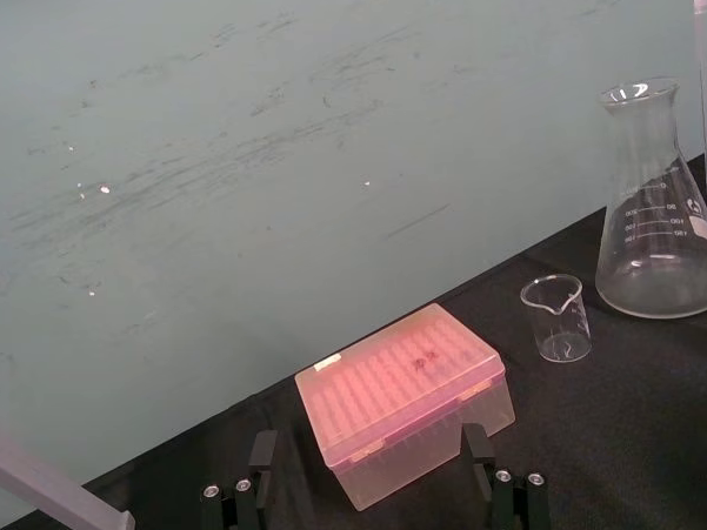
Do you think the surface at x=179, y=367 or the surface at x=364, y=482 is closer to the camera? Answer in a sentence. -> The nearer one is the surface at x=364, y=482.
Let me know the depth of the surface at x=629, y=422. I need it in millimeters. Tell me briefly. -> Estimated at 253 millimetres.
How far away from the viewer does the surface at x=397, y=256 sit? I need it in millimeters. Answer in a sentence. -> The camera is 683 millimetres from the surface at x=397, y=256.
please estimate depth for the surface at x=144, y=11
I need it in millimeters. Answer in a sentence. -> Its depth is about 508 millimetres.
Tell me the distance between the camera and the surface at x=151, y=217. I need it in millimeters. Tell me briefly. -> Maybe 566 millimetres.
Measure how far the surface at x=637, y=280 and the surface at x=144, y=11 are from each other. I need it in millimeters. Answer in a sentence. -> I get 546 millimetres.
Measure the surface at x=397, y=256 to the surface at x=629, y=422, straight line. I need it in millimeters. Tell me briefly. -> Looks like 450 millimetres.
